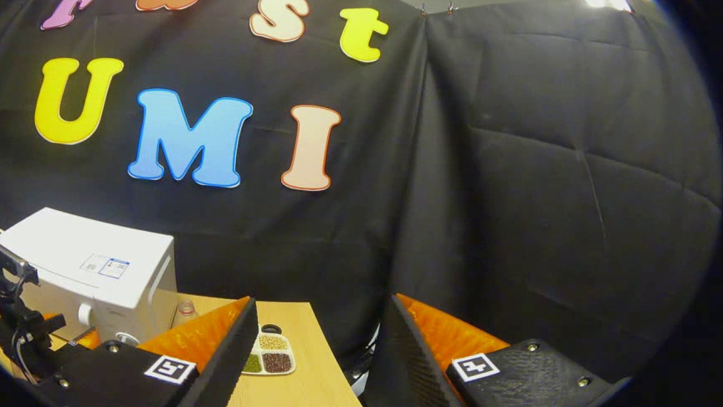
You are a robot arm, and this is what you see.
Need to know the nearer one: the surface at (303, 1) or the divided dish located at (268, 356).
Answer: The divided dish located at (268, 356) is nearer.
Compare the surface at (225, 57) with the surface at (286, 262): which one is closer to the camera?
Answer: It looks like the surface at (225, 57) is nearer.
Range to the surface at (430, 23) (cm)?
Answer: Roughly 89.1 cm from the viewpoint.
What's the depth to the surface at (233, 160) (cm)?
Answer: I'd say 65.5 cm.
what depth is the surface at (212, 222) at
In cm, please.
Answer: 65.6 cm.
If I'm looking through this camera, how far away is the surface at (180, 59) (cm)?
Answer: I'd say 50.8 cm.
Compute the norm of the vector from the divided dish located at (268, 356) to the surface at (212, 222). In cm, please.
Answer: My estimate is 43.1 cm.
